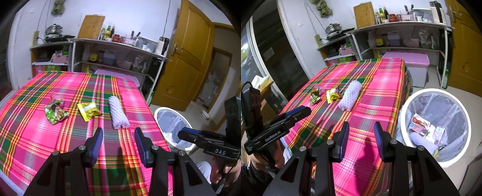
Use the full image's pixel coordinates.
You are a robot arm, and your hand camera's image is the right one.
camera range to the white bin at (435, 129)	24.3 cm
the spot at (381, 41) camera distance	103.3 cm
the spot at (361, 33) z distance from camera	102.0 cm
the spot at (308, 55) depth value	117.2 cm
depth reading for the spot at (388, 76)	32.2 cm
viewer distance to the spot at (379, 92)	27.5 cm
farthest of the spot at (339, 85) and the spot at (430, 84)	The spot at (430, 84)
